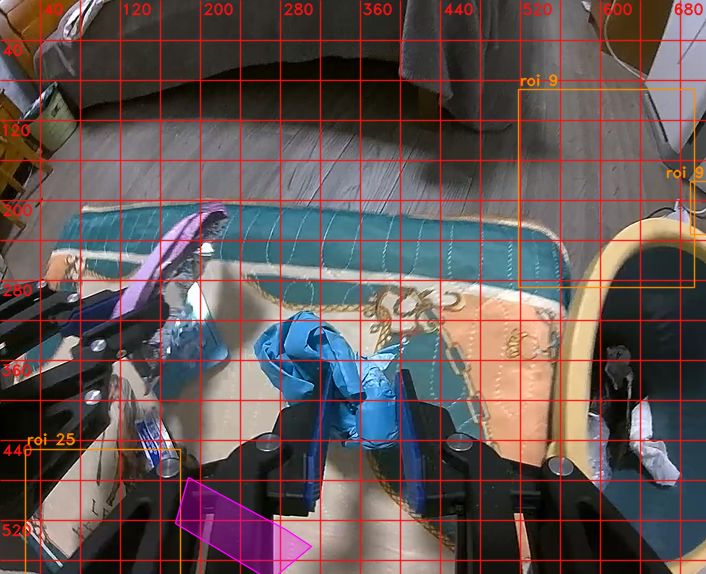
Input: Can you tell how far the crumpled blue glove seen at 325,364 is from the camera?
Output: ~123 mm.
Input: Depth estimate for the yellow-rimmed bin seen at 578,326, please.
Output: ~139 mm.
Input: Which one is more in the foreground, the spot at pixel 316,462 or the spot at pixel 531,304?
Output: The spot at pixel 316,462.
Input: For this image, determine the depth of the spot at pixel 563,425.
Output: ~124 mm.
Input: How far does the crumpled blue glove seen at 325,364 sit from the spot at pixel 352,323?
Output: ~66 mm.
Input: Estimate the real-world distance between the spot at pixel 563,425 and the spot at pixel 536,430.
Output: ~23 mm.
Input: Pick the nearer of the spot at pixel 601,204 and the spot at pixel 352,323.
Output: The spot at pixel 352,323.
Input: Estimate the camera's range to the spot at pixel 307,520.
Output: ~149 mm.
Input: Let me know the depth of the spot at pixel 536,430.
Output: ~144 mm.
